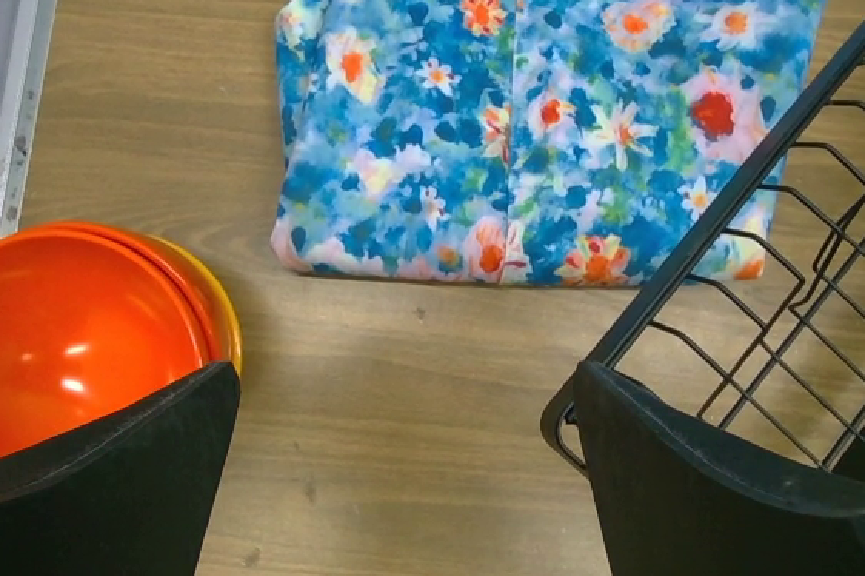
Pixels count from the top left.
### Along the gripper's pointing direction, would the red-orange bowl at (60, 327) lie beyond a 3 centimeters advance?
yes

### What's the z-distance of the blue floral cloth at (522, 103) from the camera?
roughly 31.0 centimeters

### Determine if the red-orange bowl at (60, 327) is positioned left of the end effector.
yes

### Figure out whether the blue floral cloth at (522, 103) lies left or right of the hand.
right

